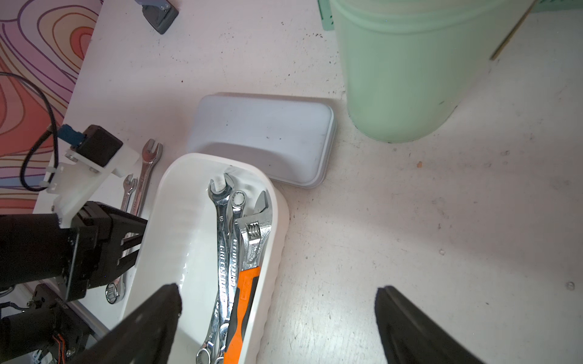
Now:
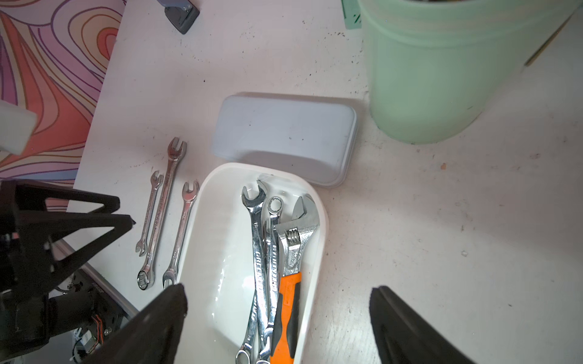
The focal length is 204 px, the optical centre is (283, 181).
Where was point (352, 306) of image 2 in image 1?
[332, 311]
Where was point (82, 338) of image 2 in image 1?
[41, 362]
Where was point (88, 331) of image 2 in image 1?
[49, 353]
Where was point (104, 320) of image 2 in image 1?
[67, 339]
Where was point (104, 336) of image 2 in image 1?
[66, 357]
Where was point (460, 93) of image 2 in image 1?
[430, 85]
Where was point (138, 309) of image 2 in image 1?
[106, 325]
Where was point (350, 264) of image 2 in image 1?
[329, 267]
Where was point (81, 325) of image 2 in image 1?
[41, 347]
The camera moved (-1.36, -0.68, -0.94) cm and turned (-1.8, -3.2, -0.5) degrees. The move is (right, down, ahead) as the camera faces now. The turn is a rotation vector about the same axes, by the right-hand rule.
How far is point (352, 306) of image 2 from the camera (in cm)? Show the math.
Same point in image 1: (332, 311)
Lens distortion: small, but non-square pixels can throw off triangulation
Depth ~ 22.6 cm
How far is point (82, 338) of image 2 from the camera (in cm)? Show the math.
Same point in image 1: (41, 362)
Lens distortion: small, but non-square pixels can throw off triangulation
Depth ~ 39.9 cm
